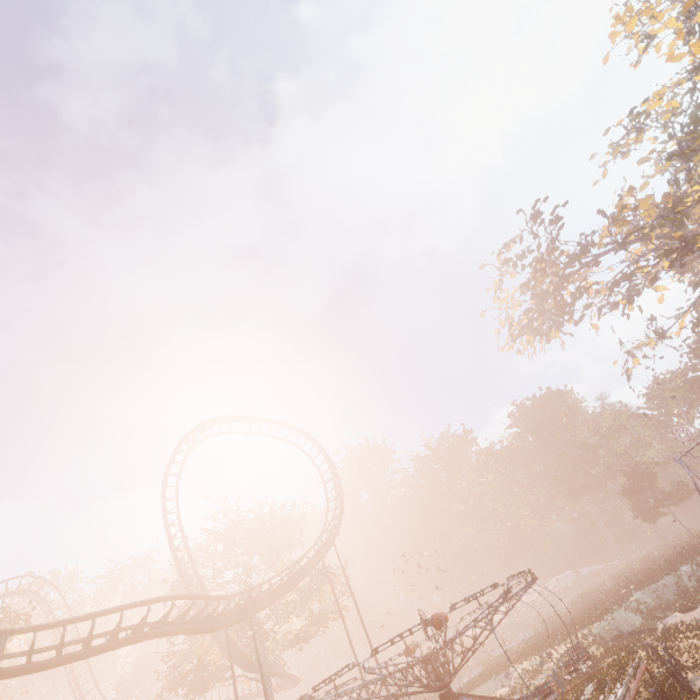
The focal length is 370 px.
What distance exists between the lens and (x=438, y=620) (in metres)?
11.1

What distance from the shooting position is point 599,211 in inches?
1037

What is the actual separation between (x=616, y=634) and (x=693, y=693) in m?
14.7

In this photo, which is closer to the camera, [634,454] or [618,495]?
[634,454]

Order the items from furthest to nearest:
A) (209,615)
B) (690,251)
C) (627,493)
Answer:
1. (627,493)
2. (690,251)
3. (209,615)

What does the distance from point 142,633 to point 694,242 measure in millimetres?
37533

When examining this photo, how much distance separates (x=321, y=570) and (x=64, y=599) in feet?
109

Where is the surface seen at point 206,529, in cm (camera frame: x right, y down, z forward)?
(-1226, 1539, 3161)

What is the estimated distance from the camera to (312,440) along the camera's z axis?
3196 centimetres

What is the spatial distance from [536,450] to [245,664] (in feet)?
181

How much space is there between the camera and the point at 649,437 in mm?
59494

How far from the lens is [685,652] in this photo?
499 inches

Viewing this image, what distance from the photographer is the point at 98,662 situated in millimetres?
53699

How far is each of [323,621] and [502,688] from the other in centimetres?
1516

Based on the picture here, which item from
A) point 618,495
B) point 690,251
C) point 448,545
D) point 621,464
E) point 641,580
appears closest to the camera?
point 690,251

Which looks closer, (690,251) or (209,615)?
(209,615)

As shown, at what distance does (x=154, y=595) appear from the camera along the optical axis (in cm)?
7639

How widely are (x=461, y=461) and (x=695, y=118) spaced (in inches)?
2589

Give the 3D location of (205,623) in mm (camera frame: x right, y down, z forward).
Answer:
(-7076, 13417, 18063)

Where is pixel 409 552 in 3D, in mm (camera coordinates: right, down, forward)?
(11723, 39719, 72467)

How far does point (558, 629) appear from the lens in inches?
1156

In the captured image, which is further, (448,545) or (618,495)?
(618,495)

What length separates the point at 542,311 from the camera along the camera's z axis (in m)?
35.3
